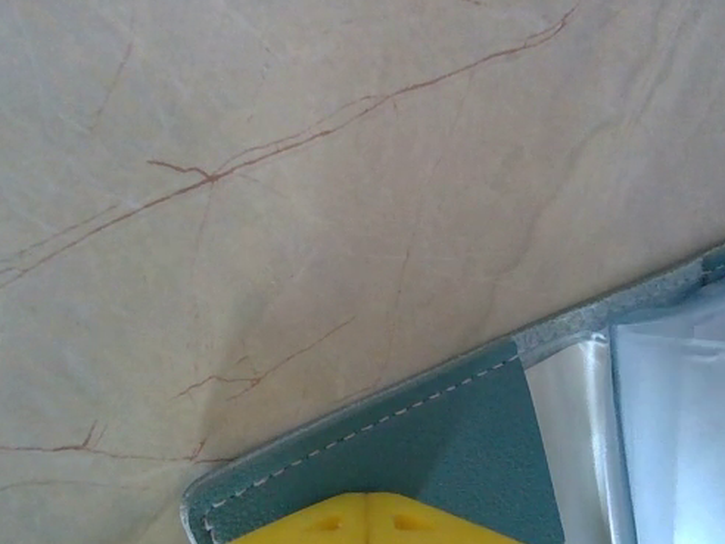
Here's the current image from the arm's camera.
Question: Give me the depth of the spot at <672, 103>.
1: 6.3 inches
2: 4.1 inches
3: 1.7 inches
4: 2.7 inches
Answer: 2

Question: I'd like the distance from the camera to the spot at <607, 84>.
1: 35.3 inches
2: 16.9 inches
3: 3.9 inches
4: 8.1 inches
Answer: 3

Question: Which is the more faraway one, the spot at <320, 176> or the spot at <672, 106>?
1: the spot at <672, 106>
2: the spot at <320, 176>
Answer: 1

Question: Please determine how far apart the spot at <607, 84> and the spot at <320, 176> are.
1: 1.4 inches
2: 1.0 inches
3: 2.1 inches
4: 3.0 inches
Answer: 3

